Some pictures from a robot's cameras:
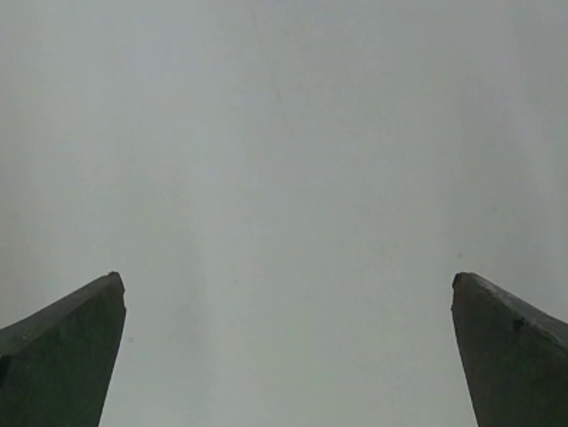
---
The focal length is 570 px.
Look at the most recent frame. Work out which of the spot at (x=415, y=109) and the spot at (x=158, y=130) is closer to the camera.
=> The closer one is the spot at (x=158, y=130).
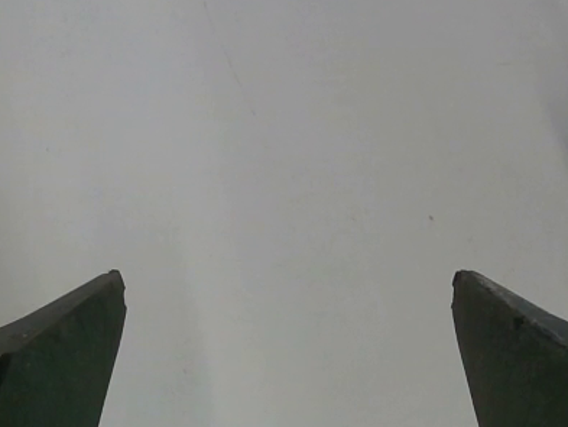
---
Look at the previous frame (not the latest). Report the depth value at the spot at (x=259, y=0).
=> The depth is 44.1cm.
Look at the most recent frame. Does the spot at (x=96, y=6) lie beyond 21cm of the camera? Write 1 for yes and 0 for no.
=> 1
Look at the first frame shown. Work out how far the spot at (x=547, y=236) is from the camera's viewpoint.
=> Depth: 48.2cm.
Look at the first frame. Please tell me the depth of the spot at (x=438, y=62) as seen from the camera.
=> I'd say 49.0cm.
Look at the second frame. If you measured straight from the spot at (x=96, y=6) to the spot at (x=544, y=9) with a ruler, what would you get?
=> Just about 46.9cm.
